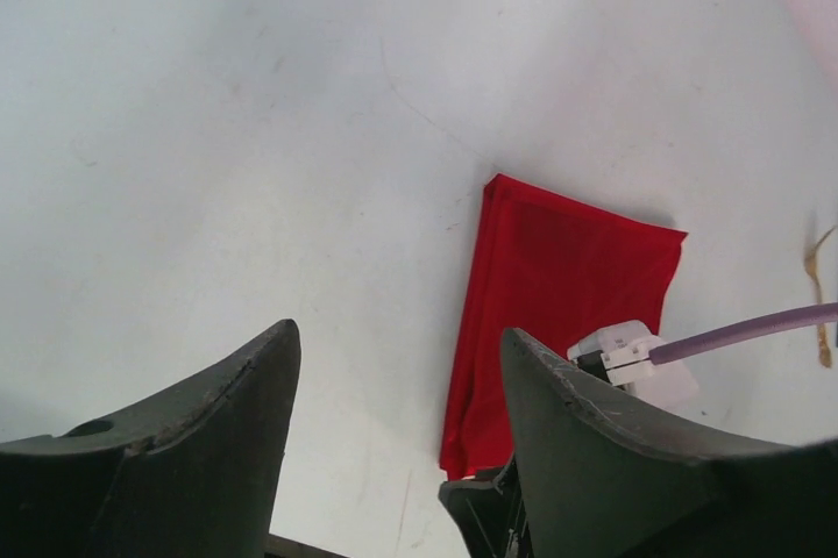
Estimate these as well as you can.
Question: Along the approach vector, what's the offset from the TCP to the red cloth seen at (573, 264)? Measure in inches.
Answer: 7.9 in

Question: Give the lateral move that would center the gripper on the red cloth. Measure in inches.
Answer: right: 5.8 in

